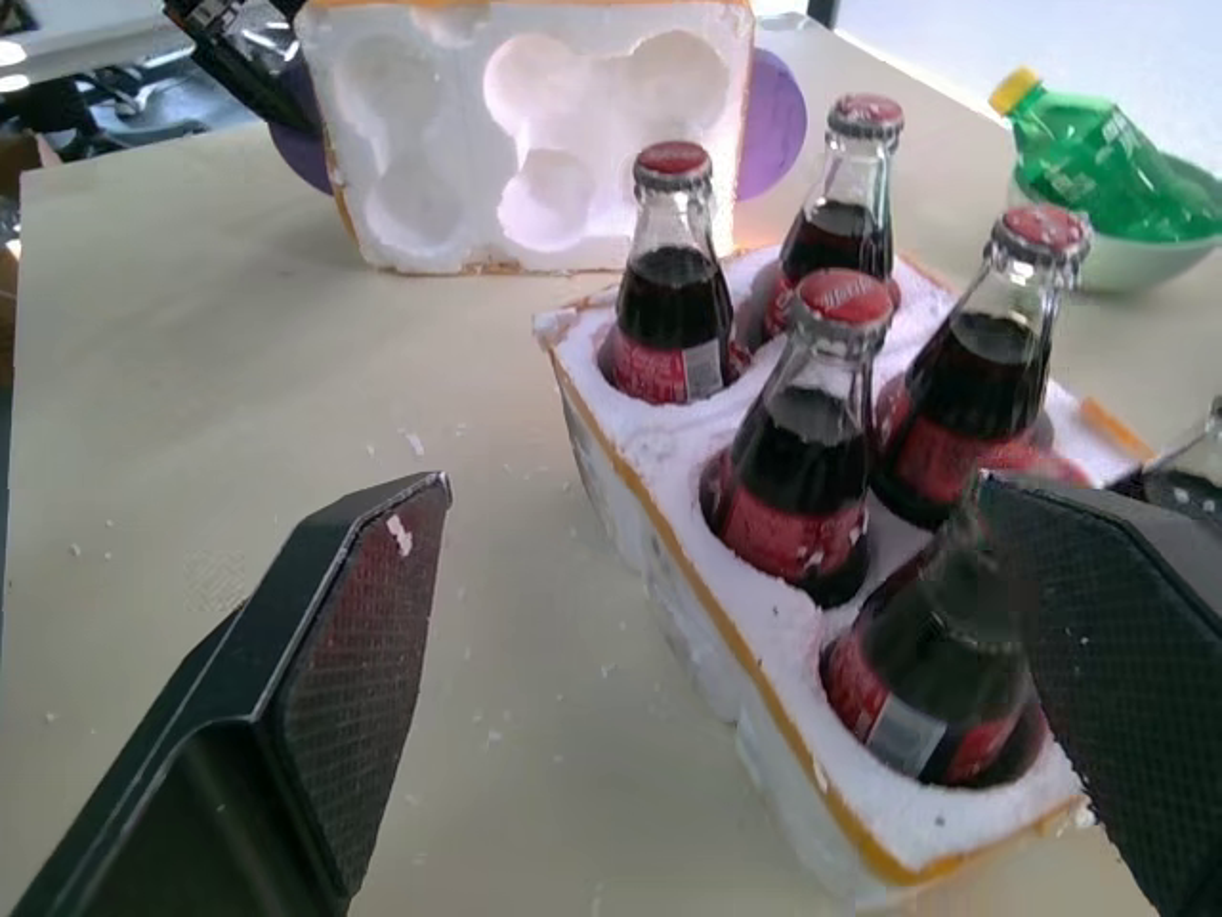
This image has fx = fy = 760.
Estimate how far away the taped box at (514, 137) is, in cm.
45.5
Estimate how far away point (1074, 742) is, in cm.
7.9
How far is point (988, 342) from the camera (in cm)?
22.9
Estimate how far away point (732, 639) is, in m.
0.23
